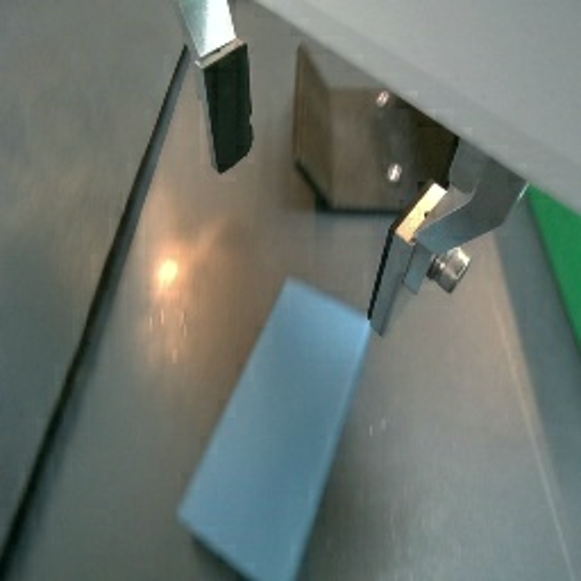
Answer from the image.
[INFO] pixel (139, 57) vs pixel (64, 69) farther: Pixel (139, 57).
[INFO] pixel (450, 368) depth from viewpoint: 19.9 centimetres.
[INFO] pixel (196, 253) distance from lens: 24.4 centimetres.
